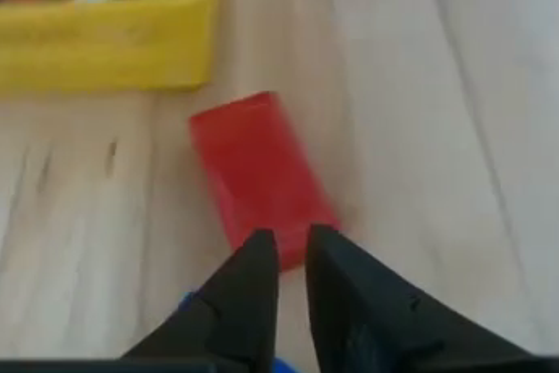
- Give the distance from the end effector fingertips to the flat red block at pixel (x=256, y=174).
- 6.6 cm
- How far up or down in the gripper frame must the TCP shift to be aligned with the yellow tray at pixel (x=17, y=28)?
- up 3.5 cm
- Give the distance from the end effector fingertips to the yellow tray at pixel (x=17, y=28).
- 12.8 cm
